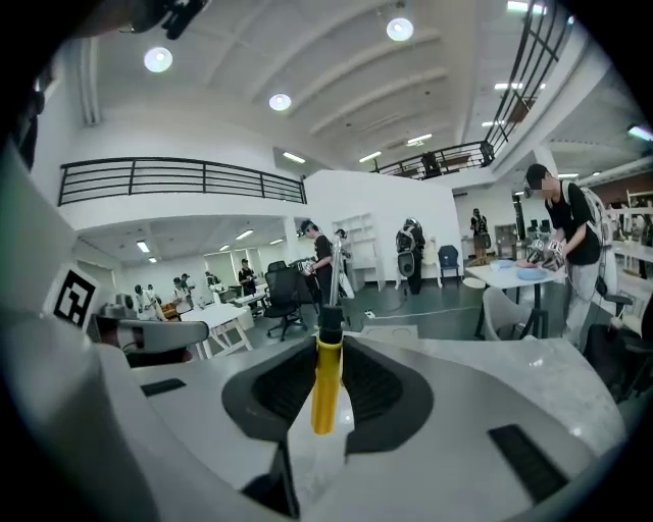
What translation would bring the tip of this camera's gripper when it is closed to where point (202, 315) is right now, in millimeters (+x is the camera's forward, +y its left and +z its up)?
(1302, 1446, -564)

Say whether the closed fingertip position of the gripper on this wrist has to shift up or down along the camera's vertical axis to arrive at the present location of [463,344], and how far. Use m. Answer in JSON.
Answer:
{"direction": "down", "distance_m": 0.258}

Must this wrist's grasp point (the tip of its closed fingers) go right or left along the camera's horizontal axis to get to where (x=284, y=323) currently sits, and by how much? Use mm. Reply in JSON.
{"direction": "left", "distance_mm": 719}

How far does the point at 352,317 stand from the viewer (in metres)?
2.51

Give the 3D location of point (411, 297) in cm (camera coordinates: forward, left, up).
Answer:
(271.6, -158.1, -68.4)

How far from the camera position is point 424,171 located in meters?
4.19

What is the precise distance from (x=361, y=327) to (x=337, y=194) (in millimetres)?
3516

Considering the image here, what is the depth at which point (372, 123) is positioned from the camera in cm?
495.7

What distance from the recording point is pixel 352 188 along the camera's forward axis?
3.86 metres

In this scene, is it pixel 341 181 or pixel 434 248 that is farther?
pixel 341 181

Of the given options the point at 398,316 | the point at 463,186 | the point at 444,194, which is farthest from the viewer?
the point at 463,186

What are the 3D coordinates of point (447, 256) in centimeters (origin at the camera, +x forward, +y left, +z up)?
(282.1, -252.4, 11.5)

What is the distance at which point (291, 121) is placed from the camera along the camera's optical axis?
4.51 meters

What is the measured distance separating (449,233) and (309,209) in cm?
392.6

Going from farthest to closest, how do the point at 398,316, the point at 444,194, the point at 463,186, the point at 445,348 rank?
1. the point at 463,186
2. the point at 444,194
3. the point at 398,316
4. the point at 445,348

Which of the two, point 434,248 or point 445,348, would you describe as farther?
point 434,248

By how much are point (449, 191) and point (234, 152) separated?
208.73 inches

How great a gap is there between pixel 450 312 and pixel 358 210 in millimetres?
3081

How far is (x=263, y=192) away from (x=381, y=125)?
18.646ft

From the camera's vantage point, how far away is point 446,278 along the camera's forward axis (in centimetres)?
308.6

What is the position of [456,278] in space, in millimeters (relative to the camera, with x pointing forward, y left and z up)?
(2899, -2886, -389)

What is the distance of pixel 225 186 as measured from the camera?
2934 mm

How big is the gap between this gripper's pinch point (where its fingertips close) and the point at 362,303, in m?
3.10

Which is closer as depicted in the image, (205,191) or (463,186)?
(205,191)

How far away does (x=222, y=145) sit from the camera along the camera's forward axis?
9.319 ft

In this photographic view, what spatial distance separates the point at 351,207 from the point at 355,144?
4.88 metres

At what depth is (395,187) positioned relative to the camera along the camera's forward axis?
130.19 inches
